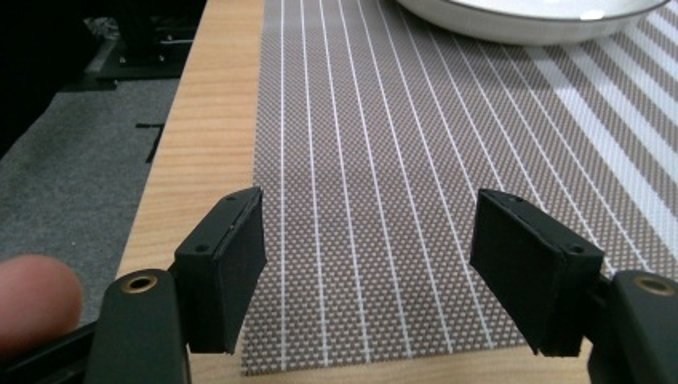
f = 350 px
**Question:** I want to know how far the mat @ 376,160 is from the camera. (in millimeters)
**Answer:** 150 mm

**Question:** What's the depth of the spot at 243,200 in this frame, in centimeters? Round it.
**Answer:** 9 cm

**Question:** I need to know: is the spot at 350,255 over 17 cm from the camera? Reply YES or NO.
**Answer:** NO

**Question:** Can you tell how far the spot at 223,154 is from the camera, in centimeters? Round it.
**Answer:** 15 cm

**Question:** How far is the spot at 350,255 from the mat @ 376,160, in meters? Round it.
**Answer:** 0.05 m

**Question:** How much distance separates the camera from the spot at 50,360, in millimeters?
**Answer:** 55 mm

